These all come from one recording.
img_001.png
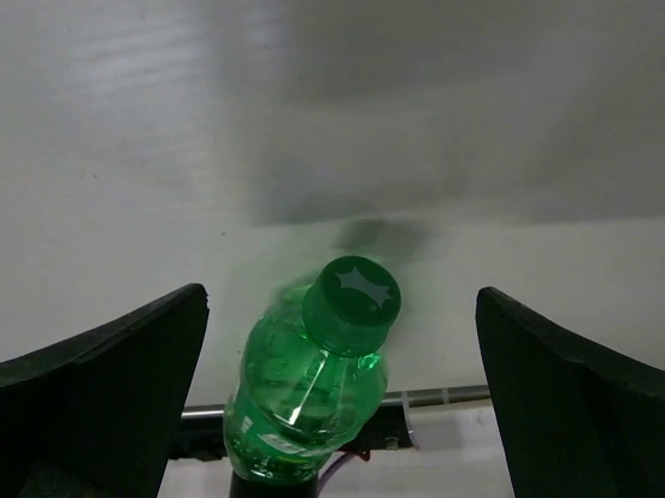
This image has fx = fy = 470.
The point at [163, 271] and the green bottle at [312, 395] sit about 3.2 inches from each other.
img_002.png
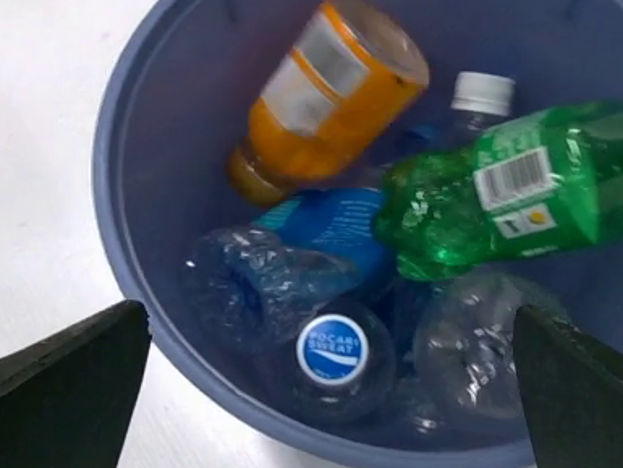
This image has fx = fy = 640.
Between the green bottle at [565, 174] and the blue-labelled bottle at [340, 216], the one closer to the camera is the green bottle.
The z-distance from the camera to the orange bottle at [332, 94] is 11.5 inches.
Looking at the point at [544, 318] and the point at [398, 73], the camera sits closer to the point at [544, 318].
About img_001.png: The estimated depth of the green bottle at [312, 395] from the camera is 7.1 inches.
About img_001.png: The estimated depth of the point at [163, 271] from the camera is 7.9 inches.
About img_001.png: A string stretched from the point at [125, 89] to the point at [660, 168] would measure 6.5 inches.
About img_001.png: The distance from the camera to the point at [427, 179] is 6.1 inches.
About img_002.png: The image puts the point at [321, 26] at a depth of 11.4 inches.
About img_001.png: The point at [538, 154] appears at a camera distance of 5.7 inches.
